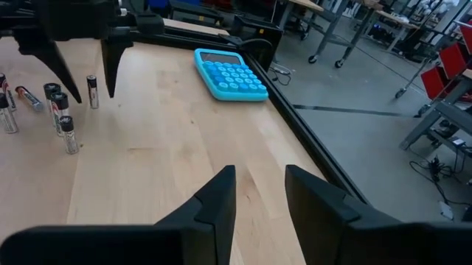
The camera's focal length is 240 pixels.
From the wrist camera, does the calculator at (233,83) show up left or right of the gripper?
Hmm, left.

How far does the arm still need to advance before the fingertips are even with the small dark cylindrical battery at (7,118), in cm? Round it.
13 centimeters or so.

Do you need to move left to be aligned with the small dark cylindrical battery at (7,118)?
yes

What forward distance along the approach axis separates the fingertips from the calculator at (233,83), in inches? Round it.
12 inches or so.

